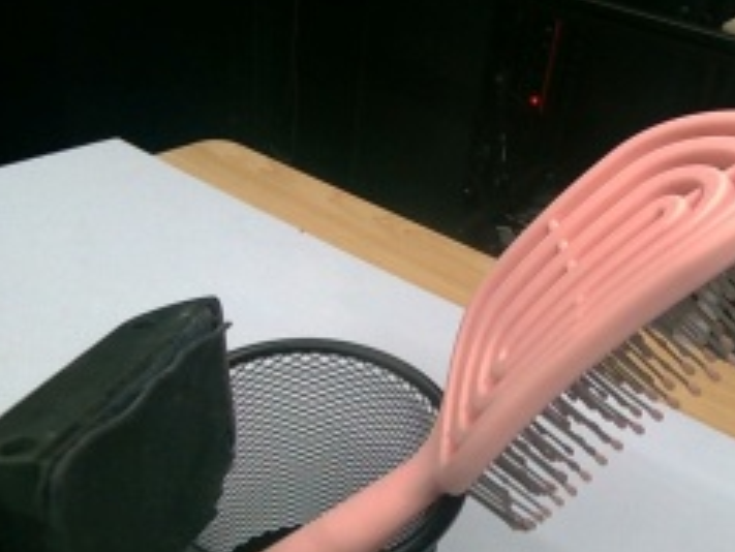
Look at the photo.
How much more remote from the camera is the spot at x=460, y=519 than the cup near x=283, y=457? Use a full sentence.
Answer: The depth of the spot at x=460, y=519 minus the depth of the cup near x=283, y=457 comes out to 2.1 in.
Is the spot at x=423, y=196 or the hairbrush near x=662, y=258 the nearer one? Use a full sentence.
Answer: Between the hairbrush near x=662, y=258 and the spot at x=423, y=196, the nearer to the camera turns out to be the hairbrush near x=662, y=258.
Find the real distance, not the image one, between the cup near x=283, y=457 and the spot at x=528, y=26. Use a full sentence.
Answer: The distance of the cup near x=283, y=457 from the spot at x=528, y=26 is about 69.4 in.
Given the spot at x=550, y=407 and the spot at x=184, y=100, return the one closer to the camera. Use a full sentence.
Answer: Of the spot at x=550, y=407 and the spot at x=184, y=100, the one in front from the camera's view is the spot at x=550, y=407.
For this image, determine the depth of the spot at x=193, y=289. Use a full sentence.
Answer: The depth of the spot at x=193, y=289 is 16.3 in.
